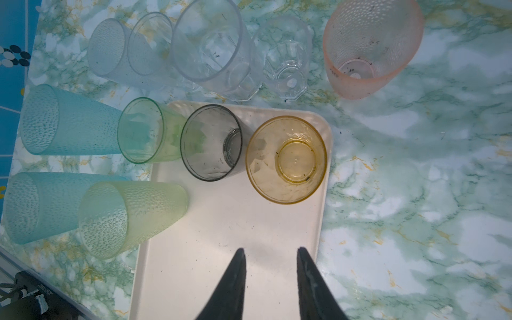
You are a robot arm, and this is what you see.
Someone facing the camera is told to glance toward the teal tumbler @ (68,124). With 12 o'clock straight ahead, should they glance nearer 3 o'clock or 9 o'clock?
3 o'clock
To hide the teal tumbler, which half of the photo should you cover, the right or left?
left
